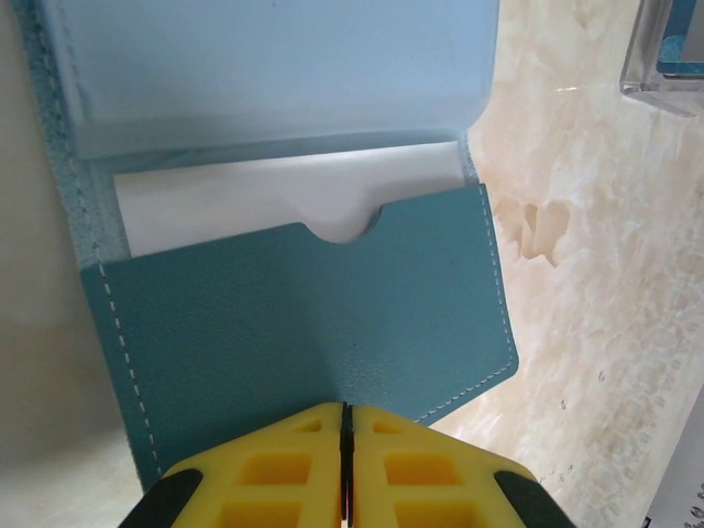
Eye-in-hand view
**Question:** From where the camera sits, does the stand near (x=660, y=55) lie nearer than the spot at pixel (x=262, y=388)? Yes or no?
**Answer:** no

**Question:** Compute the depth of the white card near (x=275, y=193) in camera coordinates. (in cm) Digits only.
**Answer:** 9.2

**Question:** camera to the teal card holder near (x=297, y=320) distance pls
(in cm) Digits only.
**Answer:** 9.3

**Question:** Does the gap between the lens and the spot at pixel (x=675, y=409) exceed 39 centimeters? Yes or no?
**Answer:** yes

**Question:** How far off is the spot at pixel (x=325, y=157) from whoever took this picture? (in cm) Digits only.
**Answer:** 9.8

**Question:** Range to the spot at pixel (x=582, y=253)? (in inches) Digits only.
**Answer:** 8.2

